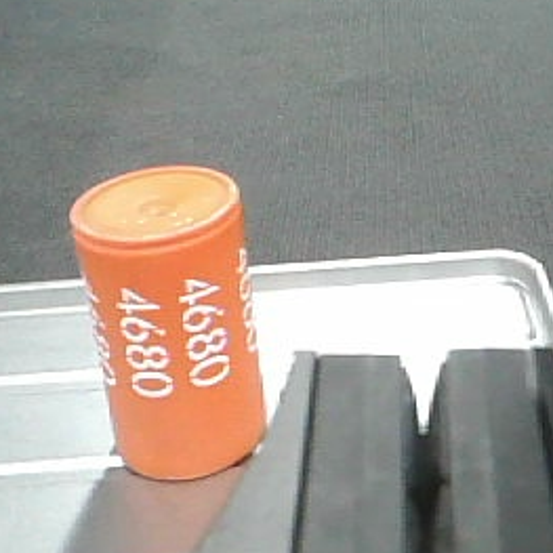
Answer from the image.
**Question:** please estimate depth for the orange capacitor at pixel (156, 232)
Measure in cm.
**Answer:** It's roughly 28 centimeters from the lens.

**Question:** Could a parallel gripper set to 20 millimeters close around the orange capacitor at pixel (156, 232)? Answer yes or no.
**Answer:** no

